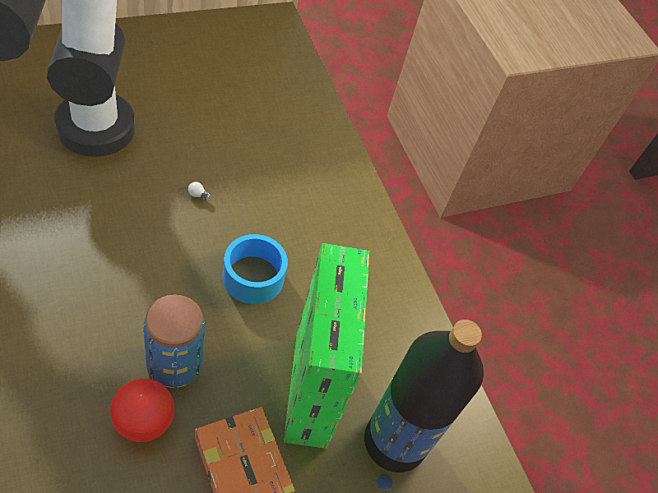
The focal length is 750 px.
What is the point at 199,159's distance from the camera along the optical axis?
1.242m

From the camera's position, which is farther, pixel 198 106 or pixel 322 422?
pixel 198 106

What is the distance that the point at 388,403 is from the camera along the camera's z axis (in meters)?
0.895

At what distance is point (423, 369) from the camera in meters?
0.804

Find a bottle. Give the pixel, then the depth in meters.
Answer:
[425, 396], 0.810 meters

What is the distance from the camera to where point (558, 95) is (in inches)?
81.55

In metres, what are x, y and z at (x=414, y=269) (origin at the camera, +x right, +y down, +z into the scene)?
(0.136, 0.036, 1.188)

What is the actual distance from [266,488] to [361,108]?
1.899m

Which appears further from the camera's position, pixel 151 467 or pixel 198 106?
pixel 198 106

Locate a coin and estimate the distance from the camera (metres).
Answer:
[384, 482], 0.981 metres

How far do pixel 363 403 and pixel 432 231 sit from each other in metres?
1.390

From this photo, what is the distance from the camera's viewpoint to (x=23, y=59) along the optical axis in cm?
130.5

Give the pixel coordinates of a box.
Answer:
[328, 346]

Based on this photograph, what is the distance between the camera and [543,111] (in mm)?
2110

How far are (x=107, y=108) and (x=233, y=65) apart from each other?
29.7 centimetres

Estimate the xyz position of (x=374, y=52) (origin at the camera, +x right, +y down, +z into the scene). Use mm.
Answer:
(172, -729, 2823)

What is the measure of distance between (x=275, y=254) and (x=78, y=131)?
377 millimetres

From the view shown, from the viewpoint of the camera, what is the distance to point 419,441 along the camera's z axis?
35.44 inches

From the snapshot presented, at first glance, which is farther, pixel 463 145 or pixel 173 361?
pixel 463 145

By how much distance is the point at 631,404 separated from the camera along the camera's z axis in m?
2.137
